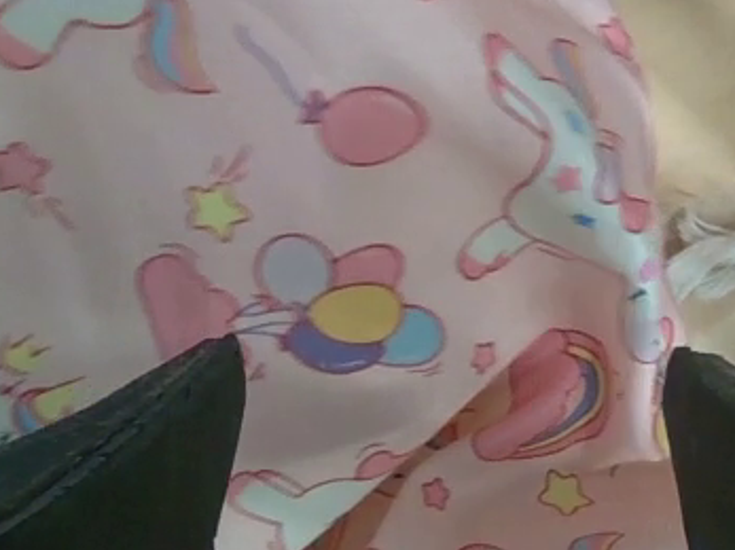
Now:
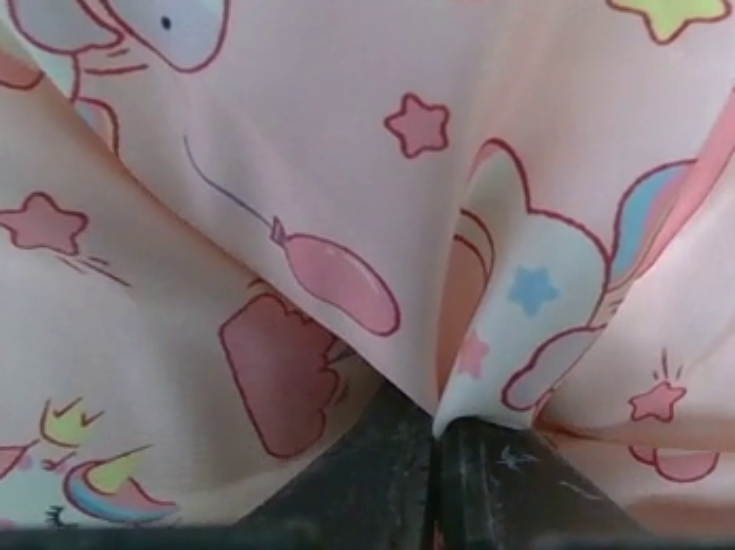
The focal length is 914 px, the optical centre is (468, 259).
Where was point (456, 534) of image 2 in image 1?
on the gripper
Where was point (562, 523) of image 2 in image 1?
on the gripper
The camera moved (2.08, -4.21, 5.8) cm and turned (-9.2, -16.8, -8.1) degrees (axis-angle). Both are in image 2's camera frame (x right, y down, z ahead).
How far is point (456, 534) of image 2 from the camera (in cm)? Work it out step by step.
Match in image 1: it moves with the camera, so can't triangulate
Estimated depth: about 7.7 cm
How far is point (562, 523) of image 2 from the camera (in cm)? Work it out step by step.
Match in image 1: it moves with the camera, so can't triangulate
Estimated depth: about 7.8 cm
